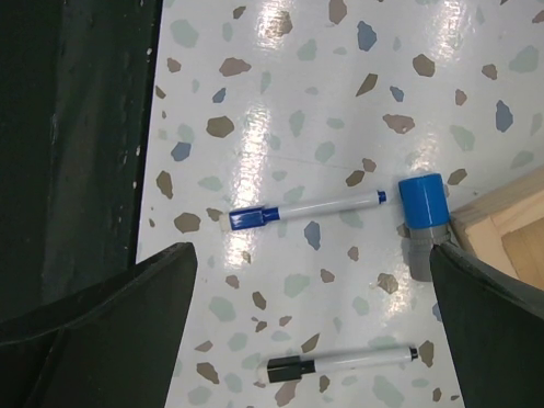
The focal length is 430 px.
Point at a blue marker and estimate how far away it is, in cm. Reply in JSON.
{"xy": [307, 207], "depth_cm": 28.9}
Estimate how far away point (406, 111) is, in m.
0.282
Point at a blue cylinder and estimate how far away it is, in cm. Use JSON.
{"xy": [425, 206], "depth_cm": 26.2}
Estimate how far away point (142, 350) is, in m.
0.106
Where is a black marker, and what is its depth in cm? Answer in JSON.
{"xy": [339, 360], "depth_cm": 30.0}
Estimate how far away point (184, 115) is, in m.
0.294
